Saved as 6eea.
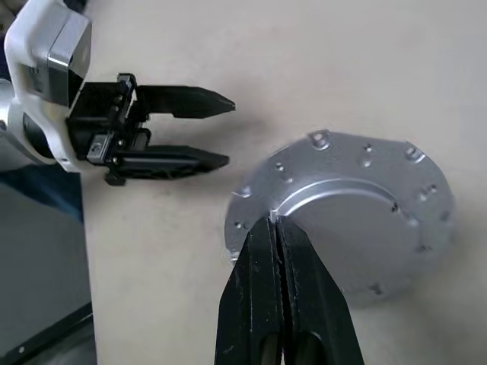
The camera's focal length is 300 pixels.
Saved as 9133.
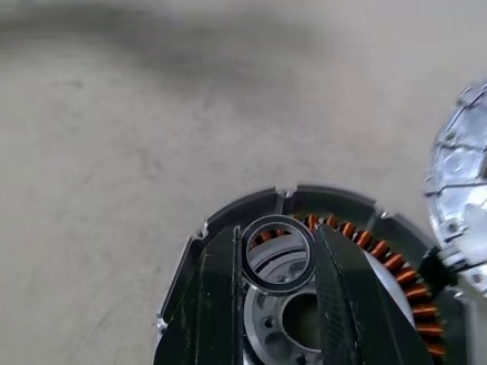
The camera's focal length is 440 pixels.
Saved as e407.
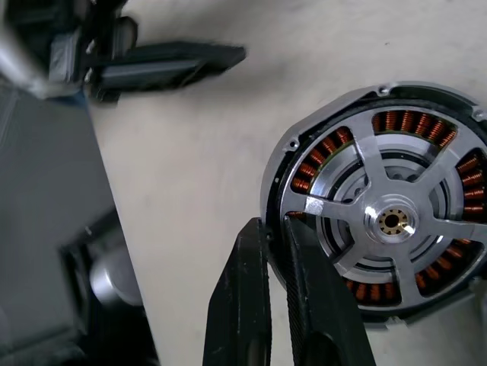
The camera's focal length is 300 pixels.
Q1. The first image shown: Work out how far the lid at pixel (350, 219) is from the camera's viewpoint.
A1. 10.0 centimeters

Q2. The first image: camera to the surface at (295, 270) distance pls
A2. 7.0 centimeters

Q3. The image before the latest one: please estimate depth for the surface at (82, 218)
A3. 16.7 centimeters

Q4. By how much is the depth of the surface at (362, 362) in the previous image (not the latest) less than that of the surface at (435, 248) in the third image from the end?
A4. 4.8 centimeters

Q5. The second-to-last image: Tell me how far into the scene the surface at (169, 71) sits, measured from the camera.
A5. 22.5 centimeters

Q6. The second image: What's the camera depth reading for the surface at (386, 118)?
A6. 20.6 centimeters

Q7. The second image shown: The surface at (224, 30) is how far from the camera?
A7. 24.8 centimeters

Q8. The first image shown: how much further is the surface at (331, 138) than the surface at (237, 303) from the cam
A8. 3.5 centimeters

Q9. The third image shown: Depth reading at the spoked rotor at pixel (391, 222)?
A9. 9.2 centimeters

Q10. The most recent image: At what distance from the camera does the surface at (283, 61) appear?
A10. 18.8 centimeters

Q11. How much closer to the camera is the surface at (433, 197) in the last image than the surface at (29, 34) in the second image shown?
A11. 15.2 centimeters

